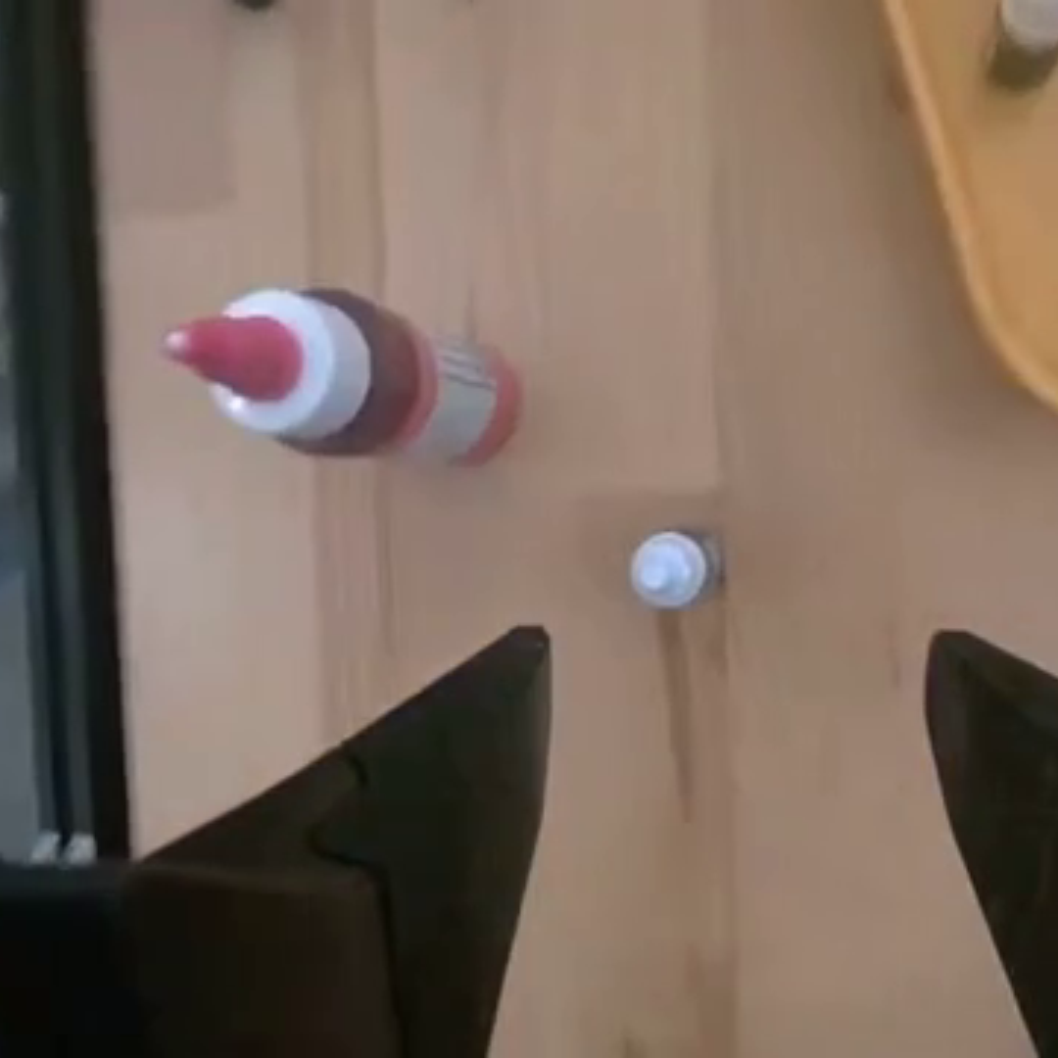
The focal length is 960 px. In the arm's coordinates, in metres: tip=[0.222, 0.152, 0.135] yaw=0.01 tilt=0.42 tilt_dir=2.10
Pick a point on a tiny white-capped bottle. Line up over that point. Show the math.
Tiny white-capped bottle: pixel (674, 568)
Where the gripper would land: (817, 595)
Offset right in the image ≈ -0.031 m
Offset up in the image ≈ 0.009 m
Image right, in the arm's axes = (cos(yaw), sin(yaw)) = (cos(0.01), sin(0.01)) = (1.000, 0.010)
Image up, in the arm's axes = (-sin(yaw), cos(yaw)) = (-0.010, 1.000)
Move = offset right × image right + offset up × image up = -0.031 × (1.000, 0.010) + 0.009 × (-0.010, 1.000) = (-0.031, 0.009) m
New position = tip + move = (0.222, 0.152) + (-0.031, 0.009) = (0.191, 0.161) m
Length of the move = √((-0.031)² + 0.009²) = 0.032 m
Lined up already (within 0.02 m)? 0.032 ≥ 0.02, so no
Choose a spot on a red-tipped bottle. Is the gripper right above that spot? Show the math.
Red-tipped bottle: pixel (357, 374)
Where the gripper would land: (817, 595)
Offset right in the image ≈ -0.084 m
Offset up in the image ≈ 0.048 m
Image right, in the arm's axes = (cos(yaw), sin(yaw)) = (cos(0.01), sin(0.01)) = (1.000, 0.010)
Image up, in the arm's axes = (-sin(yaw), cos(yaw)) = (-0.010, 1.000)
Move = offset right × image right + offset up × image up = -0.084 × (1.000, 0.010) + 0.048 × (-0.010, 1.000) = (-0.084, 0.047) m
New position = tip + move = (0.222, 0.152) + (-0.084, 0.047) = (0.138, 0.199) m
Length of the move = √((-0.084)² + 0.047²) = 0.096 m
Lined up (within 0.02 m)? 0.096 ≥ 0.02, so no
